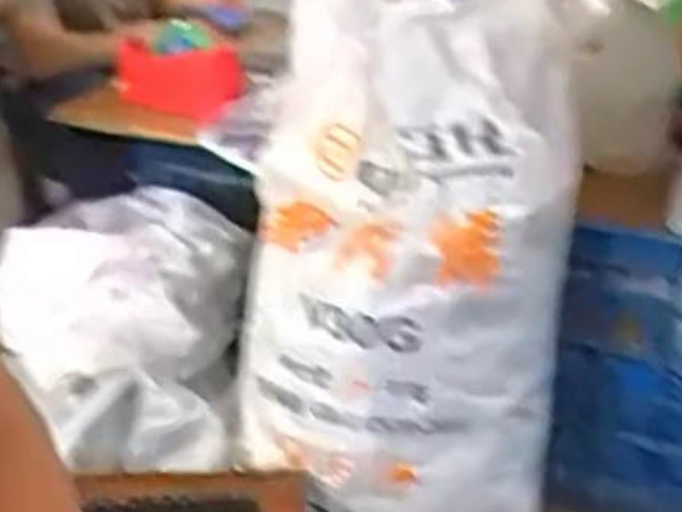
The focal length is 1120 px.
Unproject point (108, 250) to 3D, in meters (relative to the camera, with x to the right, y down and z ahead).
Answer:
(-0.326, -0.007, 1.582)

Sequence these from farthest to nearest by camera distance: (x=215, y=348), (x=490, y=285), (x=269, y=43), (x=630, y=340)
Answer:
(x=269, y=43)
(x=215, y=348)
(x=630, y=340)
(x=490, y=285)

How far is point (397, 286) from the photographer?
1.081 m

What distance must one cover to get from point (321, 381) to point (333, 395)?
2.0 centimetres

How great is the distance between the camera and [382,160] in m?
1.248

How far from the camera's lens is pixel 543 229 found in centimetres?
120.1

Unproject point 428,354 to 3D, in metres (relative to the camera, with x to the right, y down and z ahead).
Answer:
(0.090, 0.101, 1.142)

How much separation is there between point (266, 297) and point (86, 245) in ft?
1.489

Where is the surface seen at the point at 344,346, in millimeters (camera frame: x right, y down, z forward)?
(4, 93, 1139)

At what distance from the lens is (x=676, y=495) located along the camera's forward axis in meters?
1.386

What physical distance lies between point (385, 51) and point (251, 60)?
79.0cm

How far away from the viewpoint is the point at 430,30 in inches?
46.39

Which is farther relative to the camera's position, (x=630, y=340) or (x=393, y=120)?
(x=630, y=340)

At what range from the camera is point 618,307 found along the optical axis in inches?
52.38

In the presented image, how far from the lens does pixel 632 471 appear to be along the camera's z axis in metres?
1.421

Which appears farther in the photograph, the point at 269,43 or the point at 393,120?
the point at 269,43

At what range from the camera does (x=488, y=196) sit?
115.5 centimetres

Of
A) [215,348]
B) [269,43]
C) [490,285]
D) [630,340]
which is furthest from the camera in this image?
[269,43]

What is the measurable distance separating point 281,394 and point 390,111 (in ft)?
1.079

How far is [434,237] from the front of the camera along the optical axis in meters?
1.125

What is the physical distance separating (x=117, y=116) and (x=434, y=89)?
723 millimetres

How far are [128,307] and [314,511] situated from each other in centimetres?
48.7

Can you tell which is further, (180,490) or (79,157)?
(79,157)
